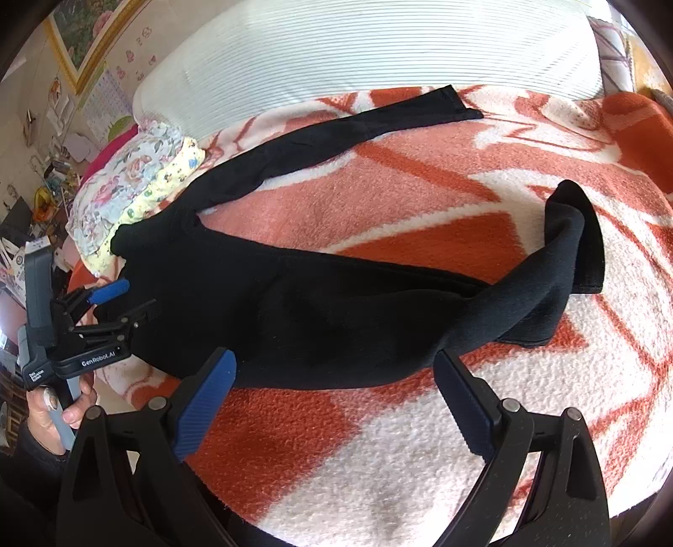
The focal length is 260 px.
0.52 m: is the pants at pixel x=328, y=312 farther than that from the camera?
No
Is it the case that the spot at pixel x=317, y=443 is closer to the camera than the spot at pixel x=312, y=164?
Yes
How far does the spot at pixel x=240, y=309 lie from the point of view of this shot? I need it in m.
Approx. 0.278 m
